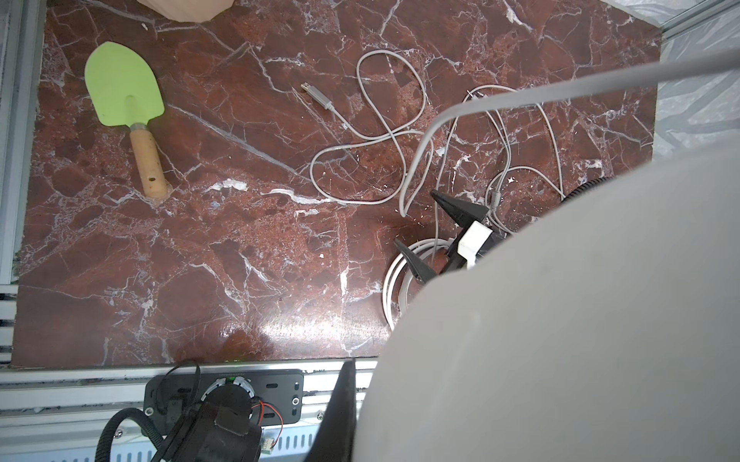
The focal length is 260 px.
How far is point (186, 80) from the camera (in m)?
0.352
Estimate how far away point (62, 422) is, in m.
0.319
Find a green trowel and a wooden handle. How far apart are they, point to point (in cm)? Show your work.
Green trowel: at (119, 76), depth ≈ 32.5 cm
Wooden handle: at (155, 185), depth ≈ 31.2 cm
Difference in the image plane ≈ 14.2 cm
Depth difference = 32.5 - 31.2 = 1.3 cm
Total distance = sqrt(difference in the image plane^2 + depth difference^2) = sqrt(14.2^2 + 1.3^2) = 14.3 cm
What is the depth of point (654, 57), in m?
0.610
